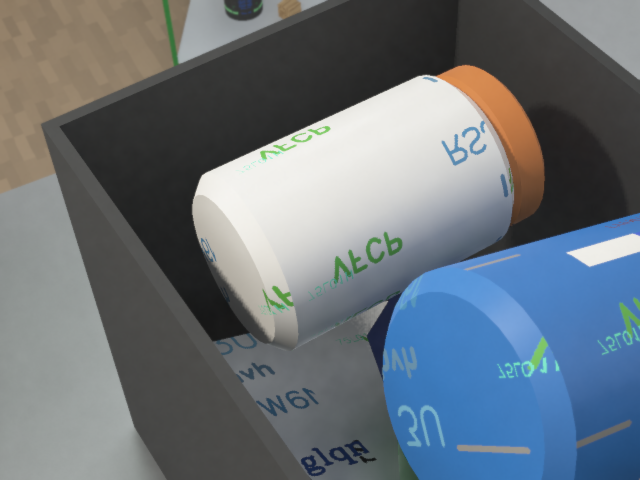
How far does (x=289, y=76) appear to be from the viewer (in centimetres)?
48.2

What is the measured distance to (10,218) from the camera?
2.287 ft

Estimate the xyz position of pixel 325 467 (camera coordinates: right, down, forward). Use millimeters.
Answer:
(2, 93, 468)

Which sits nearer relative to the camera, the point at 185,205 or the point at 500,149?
the point at 500,149

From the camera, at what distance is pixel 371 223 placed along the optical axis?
0.399m

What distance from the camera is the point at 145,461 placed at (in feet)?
1.919

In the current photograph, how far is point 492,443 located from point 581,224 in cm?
20.0

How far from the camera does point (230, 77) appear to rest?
46.3 centimetres

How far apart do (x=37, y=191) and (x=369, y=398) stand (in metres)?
0.298

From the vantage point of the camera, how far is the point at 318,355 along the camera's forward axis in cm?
53.6

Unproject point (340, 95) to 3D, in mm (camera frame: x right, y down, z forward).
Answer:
(9, -64, 508)

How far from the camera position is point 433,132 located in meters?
0.413

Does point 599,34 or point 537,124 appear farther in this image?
point 599,34

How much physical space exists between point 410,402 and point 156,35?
1782mm

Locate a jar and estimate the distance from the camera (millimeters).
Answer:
[367,203], 399 millimeters

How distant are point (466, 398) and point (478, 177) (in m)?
0.108

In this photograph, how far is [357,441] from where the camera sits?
0.485 m

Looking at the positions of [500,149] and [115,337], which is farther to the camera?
[115,337]
